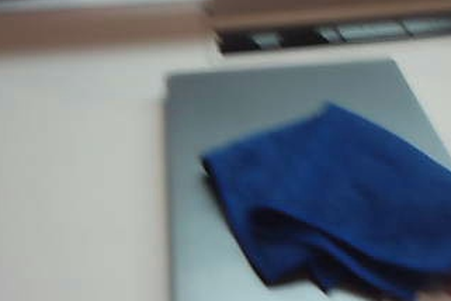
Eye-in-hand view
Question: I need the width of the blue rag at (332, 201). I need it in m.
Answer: 0.156

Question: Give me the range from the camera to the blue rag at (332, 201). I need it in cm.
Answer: 42.9

